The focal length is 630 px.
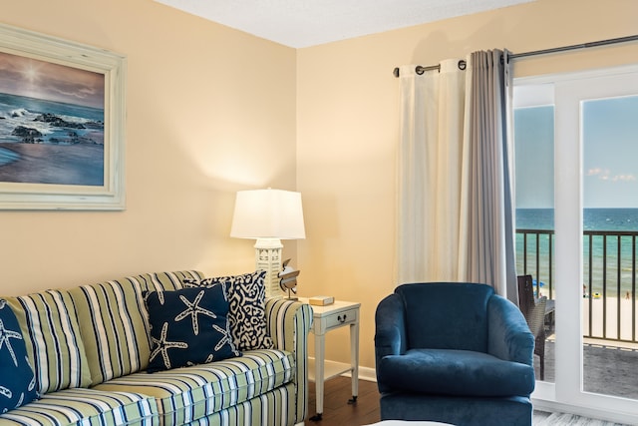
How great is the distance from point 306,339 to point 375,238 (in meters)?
1.21

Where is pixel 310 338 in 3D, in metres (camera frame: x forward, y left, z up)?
(4.77, 0.06, -0.95)

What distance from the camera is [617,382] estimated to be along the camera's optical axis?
11.9ft

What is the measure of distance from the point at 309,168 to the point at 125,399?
2.66 metres

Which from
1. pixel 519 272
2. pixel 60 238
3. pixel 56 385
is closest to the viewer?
pixel 56 385

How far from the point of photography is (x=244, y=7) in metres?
3.88

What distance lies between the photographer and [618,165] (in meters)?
3.60

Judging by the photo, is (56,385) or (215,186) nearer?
(56,385)

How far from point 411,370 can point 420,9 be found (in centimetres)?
223

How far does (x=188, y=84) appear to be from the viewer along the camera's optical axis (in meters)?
3.99

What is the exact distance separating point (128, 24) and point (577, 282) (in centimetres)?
299

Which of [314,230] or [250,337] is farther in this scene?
[314,230]

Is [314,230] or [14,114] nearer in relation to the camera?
[14,114]

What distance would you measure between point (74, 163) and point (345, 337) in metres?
2.32

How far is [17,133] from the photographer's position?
305cm

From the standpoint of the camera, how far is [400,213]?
415 cm

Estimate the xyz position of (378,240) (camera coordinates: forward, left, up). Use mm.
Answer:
(4473, -419, -197)

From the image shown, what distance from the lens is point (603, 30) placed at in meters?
3.57

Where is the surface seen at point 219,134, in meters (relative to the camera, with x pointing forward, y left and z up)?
(4.22, 0.66, 0.52)

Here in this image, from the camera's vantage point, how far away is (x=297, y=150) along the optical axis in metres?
4.89

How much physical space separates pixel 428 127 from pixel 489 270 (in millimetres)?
1012

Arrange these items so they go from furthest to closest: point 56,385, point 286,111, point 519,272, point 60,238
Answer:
point 286,111, point 519,272, point 60,238, point 56,385

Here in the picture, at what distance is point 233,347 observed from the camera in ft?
10.6
